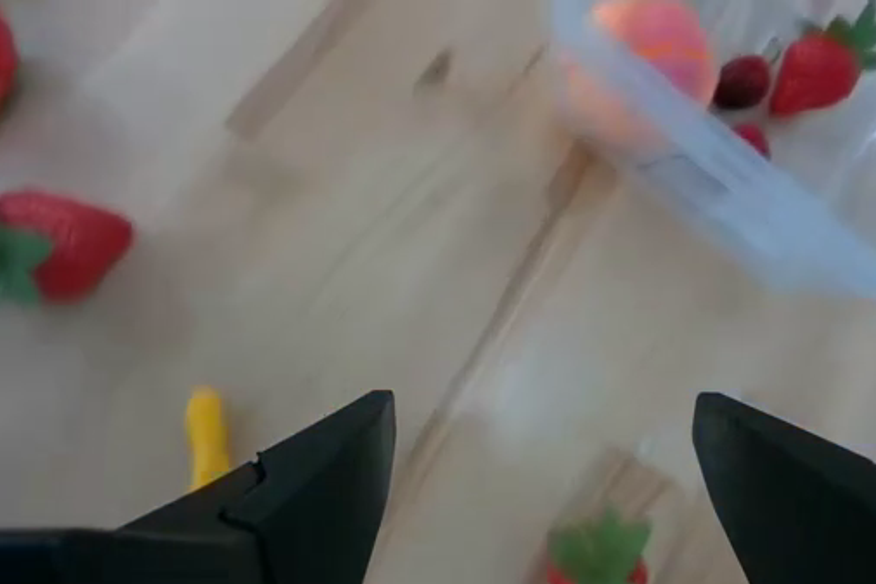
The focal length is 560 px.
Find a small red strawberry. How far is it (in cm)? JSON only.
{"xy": [54, 240], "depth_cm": 15.4}
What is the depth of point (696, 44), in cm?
19.2
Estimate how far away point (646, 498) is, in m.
0.21
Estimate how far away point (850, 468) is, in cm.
7.3
